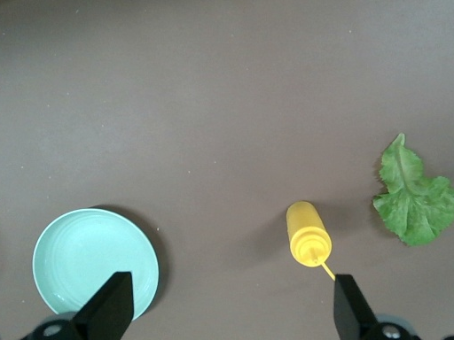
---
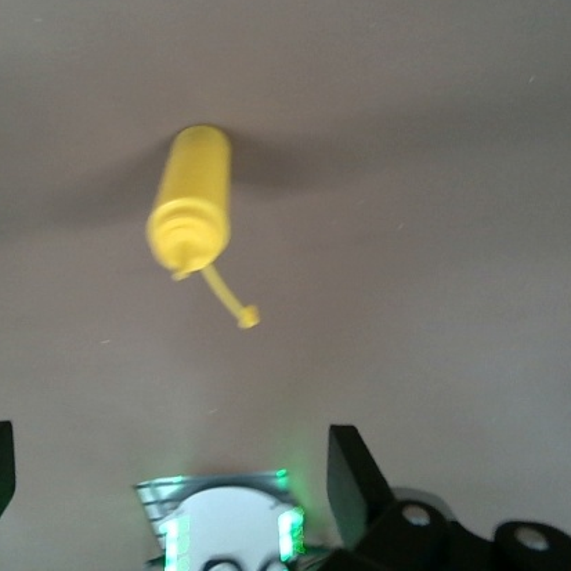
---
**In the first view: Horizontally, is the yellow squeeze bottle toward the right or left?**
Right

